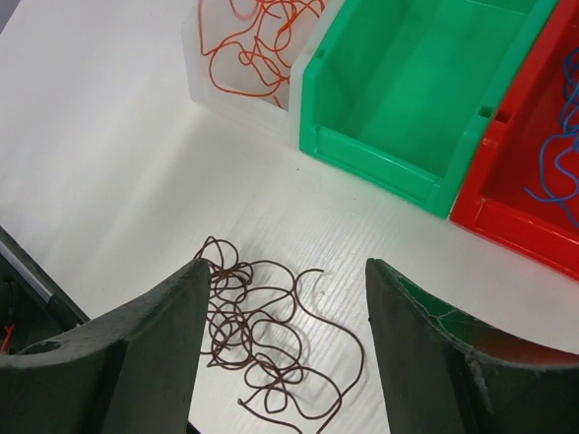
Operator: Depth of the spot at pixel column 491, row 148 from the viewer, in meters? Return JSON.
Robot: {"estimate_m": 0.232}
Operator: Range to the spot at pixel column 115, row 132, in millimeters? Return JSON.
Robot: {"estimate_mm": 446}
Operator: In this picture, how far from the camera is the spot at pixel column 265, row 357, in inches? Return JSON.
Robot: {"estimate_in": 13.1}
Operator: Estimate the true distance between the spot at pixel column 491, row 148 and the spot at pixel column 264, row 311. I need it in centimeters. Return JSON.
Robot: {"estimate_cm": 20.4}
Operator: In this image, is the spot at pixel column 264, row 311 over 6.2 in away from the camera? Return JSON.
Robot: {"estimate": true}
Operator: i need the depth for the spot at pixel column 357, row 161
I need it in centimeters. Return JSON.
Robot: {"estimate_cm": 30.0}
